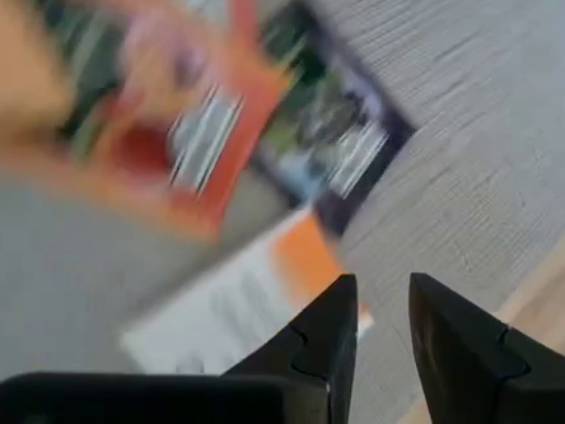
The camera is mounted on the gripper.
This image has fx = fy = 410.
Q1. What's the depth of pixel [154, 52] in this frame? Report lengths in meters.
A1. 0.141 meters

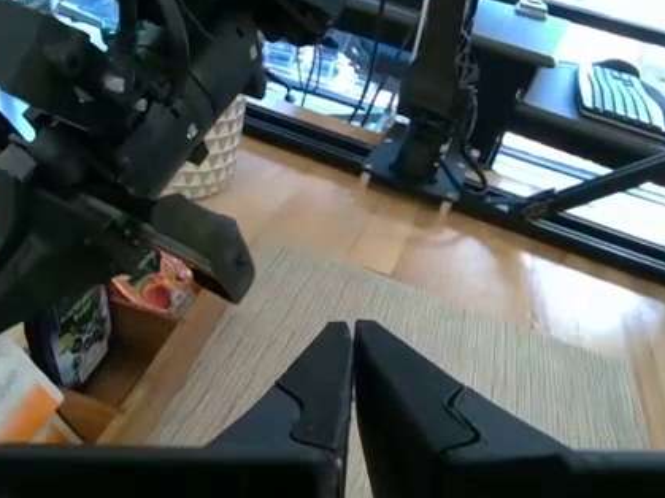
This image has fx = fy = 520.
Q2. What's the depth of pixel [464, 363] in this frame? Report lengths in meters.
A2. 0.433 meters

